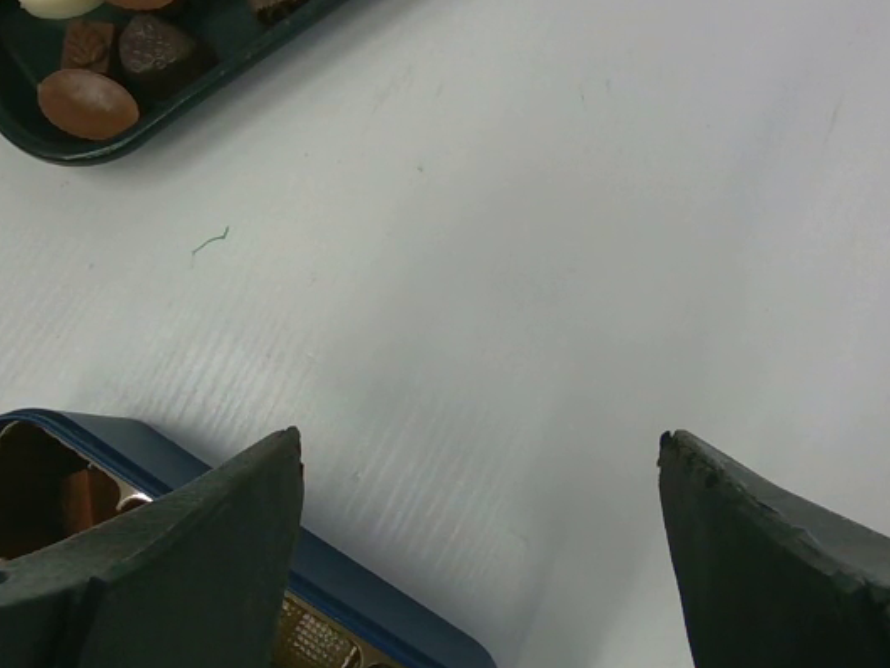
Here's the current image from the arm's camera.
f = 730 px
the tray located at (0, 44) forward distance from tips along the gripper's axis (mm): 195
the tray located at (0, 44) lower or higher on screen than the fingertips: higher
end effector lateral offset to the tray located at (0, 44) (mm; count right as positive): -189
